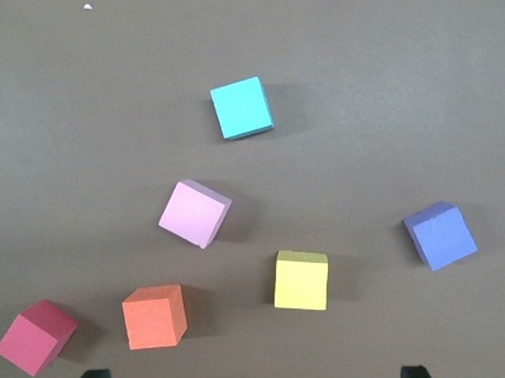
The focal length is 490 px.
Q1. Does nudging the yellow block at <300, 269> toward the left edge of the picture mean closing in on the pink block at <195, 211> sideways?
A) yes B) no
A1. A

Q2. Reading the scene right to left like a line of text, which comes first, the pink block at <195, 211> or the yellow block at <300, 269>?
A) the yellow block B) the pink block
A2. A

Q3. With y measured upward from the image's bottom edge, is the y of the pink block at <195, 211> greater than the y of the orange block at <153, 310>?
A) yes B) no
A3. A

